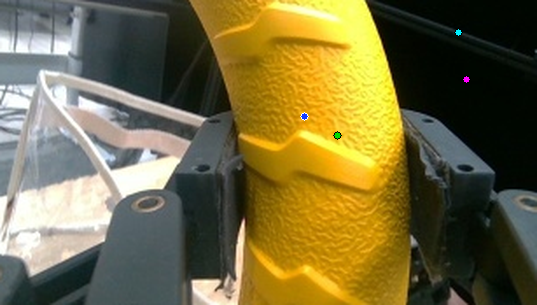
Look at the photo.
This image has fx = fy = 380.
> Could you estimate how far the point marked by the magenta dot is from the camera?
Approx. 113.1cm.
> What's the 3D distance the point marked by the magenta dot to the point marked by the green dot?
Approx. 122.7cm.
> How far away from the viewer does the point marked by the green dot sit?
Approx. 8.2cm.
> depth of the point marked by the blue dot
Approx. 8.3cm.
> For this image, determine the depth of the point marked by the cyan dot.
Approx. 110.3cm.
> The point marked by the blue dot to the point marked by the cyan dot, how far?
Approx. 122.0cm.
